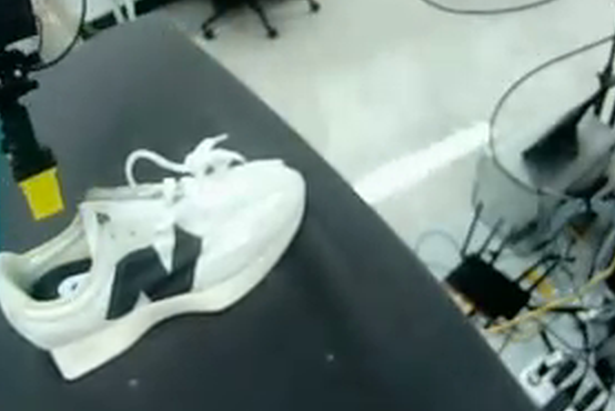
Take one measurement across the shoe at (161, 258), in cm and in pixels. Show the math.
Actual size ≈ 13.0 cm
Opposite edges: (110, 190), (202, 312)
Size in pixels = √((202 − 110)² + (312 − 190)²) = 153 px
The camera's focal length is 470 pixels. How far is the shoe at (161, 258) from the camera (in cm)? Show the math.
Distance from the camera = focal length × actual size ÷ size in pixels = 470 × 13.0 ÷ 153 = 39.9 cm
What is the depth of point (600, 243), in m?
0.91
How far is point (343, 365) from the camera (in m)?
0.35
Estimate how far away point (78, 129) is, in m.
0.66
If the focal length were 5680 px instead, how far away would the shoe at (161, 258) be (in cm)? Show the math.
Distance from the camera = focal length × actual size ÷ size in pixels = 5680 × 13.0 ÷ 153 = 482.6 cm
